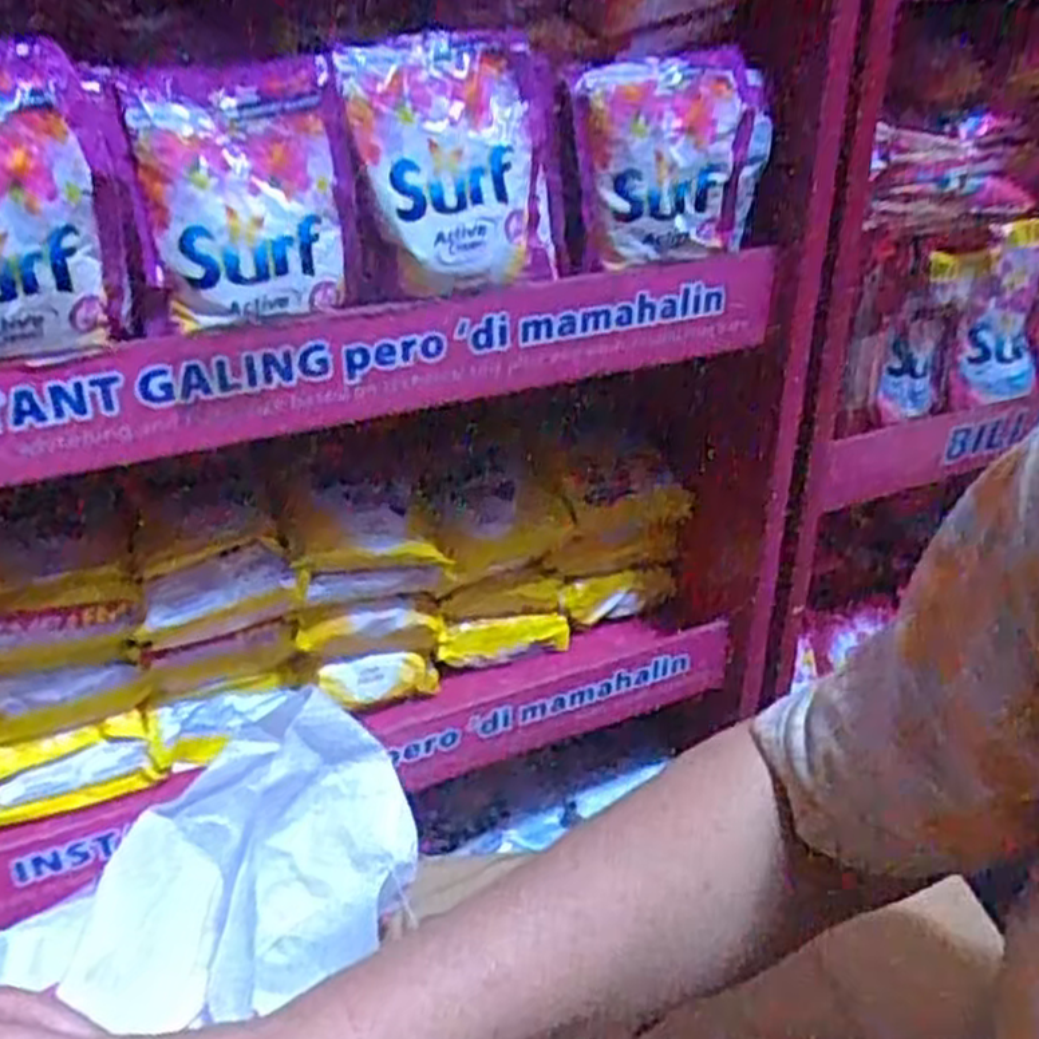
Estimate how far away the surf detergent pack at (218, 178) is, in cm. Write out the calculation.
Opposite edges: (221, 68), (258, 322)
True size ≈ 10.3 cm
Size in pixels = √((258 - 221)² + (322 - 68)²) = 257 px
Focal length ≈ 1030 px
Distance = focal length × true size / size in pixels = 1030 × 10.3 / 257 = 41.3 cm
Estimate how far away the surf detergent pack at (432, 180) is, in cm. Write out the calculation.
Opposite edges: (446, 31), (446, 296)
True size ≈ 11.5 cm
Size in pixels = 296 - 31 = 265 px
Distance = focal length × true size / size in pixels = 1030 × 11.5 / 265 = 44.7 cm
